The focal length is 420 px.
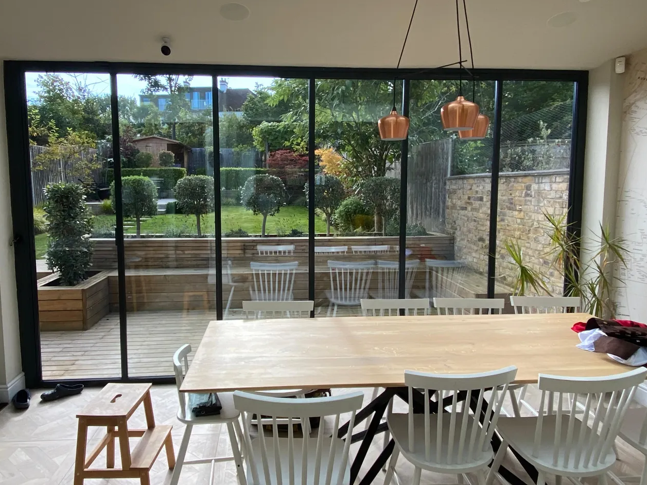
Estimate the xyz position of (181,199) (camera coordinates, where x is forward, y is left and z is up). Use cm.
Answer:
(338, 115, 35)

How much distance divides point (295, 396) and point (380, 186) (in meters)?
1.93

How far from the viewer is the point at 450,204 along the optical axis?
3.67 meters

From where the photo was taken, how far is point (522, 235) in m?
3.72

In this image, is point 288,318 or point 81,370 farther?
point 81,370

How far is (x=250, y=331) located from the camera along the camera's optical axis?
2.40 m

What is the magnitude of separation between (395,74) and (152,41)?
67.0 inches

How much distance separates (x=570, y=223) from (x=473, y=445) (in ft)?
8.56

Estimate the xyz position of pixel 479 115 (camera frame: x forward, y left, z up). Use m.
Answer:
(2.02, -0.74, 0.60)

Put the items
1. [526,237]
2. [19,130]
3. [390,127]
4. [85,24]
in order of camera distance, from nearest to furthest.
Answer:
[390,127] < [85,24] < [19,130] < [526,237]

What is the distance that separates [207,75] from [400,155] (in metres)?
1.70

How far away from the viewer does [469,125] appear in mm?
1898

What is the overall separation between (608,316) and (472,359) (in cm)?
221

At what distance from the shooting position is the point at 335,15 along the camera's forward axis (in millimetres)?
2680

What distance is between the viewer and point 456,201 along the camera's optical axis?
145 inches

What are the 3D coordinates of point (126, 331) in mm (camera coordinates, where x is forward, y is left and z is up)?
(3423, 1622, -733)

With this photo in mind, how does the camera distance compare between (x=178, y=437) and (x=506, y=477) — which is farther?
(x=178, y=437)

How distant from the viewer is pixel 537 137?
365 cm

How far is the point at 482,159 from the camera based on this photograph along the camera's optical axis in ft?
12.0

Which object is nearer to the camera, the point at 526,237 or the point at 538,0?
the point at 538,0

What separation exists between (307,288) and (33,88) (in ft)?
8.70

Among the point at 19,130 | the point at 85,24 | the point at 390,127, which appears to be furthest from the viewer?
the point at 19,130

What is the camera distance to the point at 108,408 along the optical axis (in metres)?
2.07
